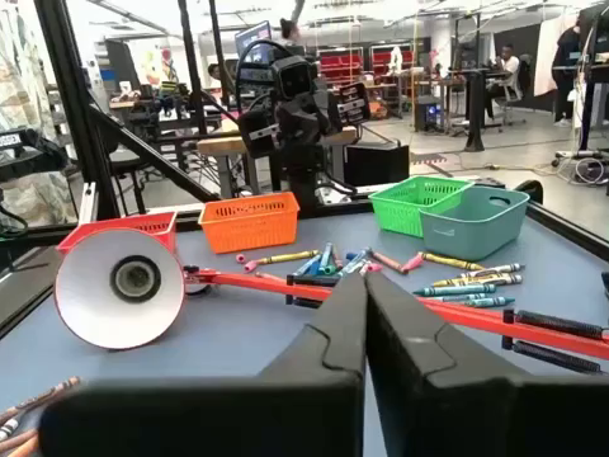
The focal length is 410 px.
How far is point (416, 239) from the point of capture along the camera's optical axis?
0.61m

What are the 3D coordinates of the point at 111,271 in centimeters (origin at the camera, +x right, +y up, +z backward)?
(-21.4, -4.7, -46.4)

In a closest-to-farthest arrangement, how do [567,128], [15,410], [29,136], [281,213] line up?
[15,410], [281,213], [29,136], [567,128]

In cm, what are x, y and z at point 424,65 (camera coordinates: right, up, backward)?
(142.0, 193.0, -480.2)

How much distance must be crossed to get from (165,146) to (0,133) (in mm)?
1332

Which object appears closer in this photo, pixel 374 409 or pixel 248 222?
pixel 374 409

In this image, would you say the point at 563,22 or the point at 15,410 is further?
the point at 563,22

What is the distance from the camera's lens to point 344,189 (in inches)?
32.35

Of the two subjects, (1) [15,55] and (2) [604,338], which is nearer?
(2) [604,338]

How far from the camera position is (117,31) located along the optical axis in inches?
166.50

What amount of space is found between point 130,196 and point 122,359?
319.2 centimetres

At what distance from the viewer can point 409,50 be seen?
475.6 centimetres

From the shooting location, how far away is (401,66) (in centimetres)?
476.4

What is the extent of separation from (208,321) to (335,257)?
0.656 feet

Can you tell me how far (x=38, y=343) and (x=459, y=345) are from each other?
495 millimetres

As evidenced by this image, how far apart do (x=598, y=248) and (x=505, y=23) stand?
5.14 metres

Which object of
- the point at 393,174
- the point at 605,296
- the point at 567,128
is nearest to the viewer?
the point at 605,296

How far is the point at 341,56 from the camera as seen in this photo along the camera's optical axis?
4.78 m

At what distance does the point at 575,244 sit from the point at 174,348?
0.51 meters

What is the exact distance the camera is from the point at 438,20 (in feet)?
15.26

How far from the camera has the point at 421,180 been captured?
0.73 metres

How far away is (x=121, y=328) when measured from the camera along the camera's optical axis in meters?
0.43

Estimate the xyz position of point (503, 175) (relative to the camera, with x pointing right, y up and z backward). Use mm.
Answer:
(1819, 483, -3695)
